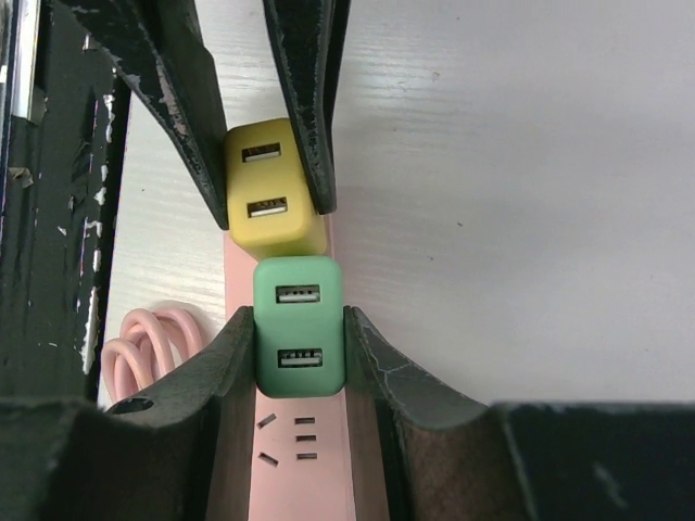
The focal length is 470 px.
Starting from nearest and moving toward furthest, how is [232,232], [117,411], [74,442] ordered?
[74,442] < [117,411] < [232,232]

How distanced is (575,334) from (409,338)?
2.92 inches

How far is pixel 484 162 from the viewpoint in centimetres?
22.2

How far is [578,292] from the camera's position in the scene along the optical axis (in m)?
0.222

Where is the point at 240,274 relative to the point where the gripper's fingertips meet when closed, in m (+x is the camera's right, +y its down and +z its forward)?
(-0.030, -0.012, 0.046)

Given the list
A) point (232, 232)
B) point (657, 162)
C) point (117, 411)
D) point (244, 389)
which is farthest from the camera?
point (657, 162)

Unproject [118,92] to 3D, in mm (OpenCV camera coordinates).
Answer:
(-118, -87, 232)

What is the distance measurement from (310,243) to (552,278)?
130 mm

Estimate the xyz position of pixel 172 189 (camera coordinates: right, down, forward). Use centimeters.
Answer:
(-9.0, -3.6, 23.2)

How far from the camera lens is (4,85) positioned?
0.761ft

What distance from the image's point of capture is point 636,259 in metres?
0.220

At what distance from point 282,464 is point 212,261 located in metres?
0.103

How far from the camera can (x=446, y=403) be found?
2.98 inches

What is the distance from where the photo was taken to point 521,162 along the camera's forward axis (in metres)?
0.221

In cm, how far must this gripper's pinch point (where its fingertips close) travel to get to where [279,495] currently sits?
9.1

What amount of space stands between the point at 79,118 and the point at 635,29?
0.876 ft

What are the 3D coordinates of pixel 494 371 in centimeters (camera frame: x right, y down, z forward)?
(6.8, 5.2, 22.6)

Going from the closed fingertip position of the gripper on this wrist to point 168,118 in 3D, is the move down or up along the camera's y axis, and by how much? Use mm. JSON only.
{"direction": "up", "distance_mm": 55}

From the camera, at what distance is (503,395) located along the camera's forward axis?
0.226 metres

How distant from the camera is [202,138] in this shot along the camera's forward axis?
127mm

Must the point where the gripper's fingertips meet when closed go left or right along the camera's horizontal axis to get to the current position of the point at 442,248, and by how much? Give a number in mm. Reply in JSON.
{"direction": "right", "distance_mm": 59}

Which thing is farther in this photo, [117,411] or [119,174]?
[119,174]

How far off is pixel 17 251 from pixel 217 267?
11.3cm

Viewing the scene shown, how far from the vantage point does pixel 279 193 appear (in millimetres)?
141

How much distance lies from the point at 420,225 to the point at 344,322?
10.8 centimetres

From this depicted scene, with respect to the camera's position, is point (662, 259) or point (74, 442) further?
point (662, 259)
